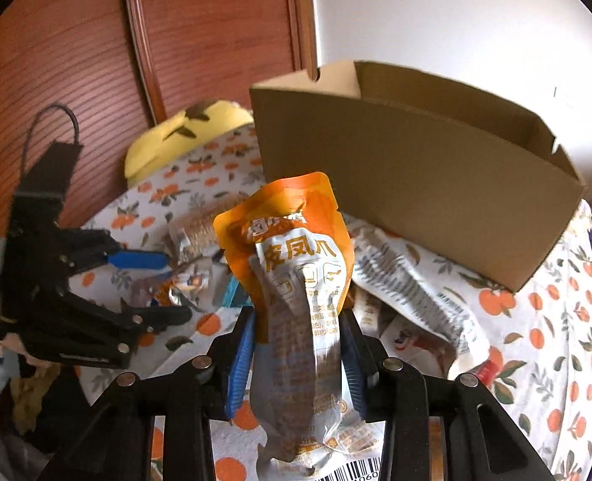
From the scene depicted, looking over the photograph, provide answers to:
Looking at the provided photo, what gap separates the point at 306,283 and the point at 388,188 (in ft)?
0.467

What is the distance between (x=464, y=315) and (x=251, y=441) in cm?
16.6

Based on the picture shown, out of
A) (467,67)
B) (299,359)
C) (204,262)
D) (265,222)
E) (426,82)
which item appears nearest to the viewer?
(299,359)

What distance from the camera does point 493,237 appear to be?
0.529 feet

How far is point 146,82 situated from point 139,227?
0.572m

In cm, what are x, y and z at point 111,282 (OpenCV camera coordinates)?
(-19.2, 4.3, 21.8)

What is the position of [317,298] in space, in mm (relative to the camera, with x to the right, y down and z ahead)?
(8, 22, 97)

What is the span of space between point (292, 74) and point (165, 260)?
9.70 inches

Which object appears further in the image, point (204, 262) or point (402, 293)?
point (204, 262)

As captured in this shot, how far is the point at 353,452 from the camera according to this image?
0.262 ft

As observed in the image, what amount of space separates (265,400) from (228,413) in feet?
0.119

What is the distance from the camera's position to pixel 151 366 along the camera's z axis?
15.9 cm

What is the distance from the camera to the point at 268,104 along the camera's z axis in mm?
222

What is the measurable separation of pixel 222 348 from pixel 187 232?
0.163 m

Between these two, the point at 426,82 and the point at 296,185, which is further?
the point at 426,82

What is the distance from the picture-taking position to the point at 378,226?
24.2 cm

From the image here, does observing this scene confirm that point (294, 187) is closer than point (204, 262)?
Yes

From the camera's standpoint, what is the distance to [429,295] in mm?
158

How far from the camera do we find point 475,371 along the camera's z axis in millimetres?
123

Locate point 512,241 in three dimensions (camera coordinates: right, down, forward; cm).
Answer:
(16.7, -0.1, 15.0)

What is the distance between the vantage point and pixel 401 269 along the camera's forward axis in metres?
0.179

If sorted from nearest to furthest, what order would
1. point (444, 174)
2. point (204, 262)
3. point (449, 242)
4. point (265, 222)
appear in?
point (265, 222), point (444, 174), point (449, 242), point (204, 262)

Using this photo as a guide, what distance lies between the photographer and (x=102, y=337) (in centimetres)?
11.6
